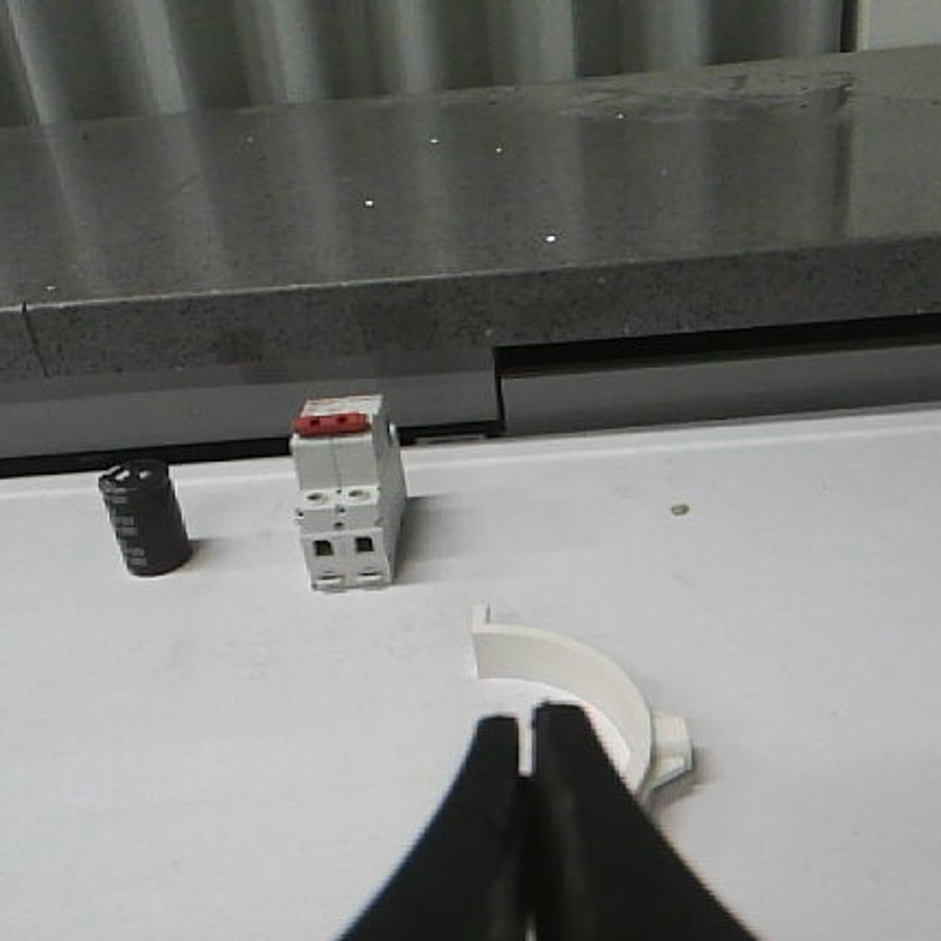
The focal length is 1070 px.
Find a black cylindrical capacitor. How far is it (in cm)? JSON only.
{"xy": [141, 497], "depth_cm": 47.8}
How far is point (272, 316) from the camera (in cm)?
53.9
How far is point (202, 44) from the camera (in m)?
1.05
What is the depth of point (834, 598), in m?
0.43
